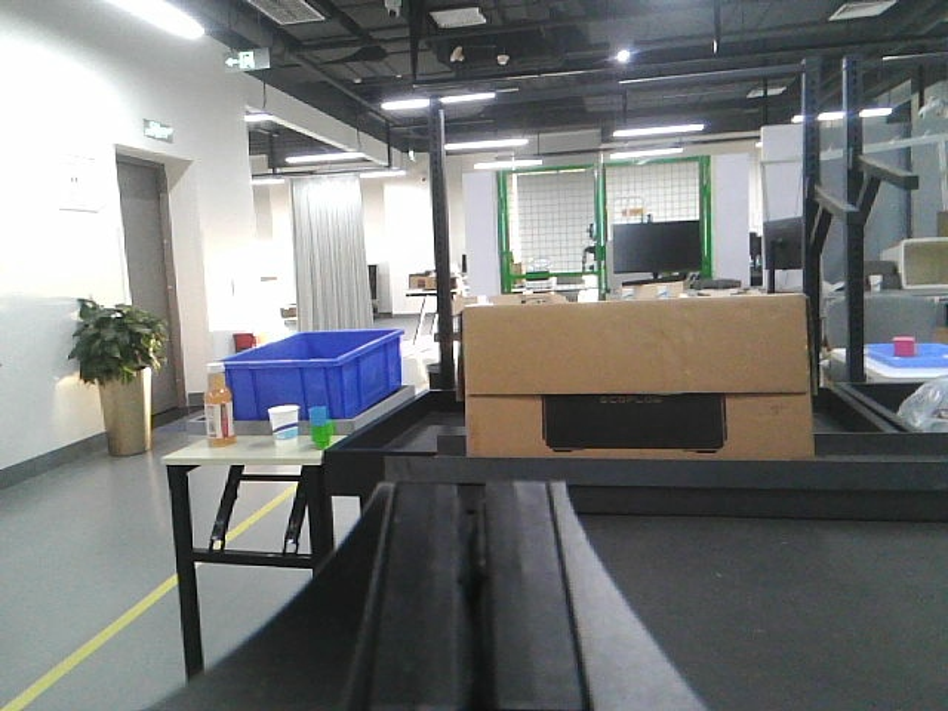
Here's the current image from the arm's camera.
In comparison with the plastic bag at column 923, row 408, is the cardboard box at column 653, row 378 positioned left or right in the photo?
left
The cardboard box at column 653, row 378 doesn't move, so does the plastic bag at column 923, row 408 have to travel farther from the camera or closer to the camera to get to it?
closer
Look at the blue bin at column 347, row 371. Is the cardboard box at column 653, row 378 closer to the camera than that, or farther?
closer
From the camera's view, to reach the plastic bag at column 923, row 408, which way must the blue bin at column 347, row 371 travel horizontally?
right
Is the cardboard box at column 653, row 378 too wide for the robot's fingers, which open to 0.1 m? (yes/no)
yes
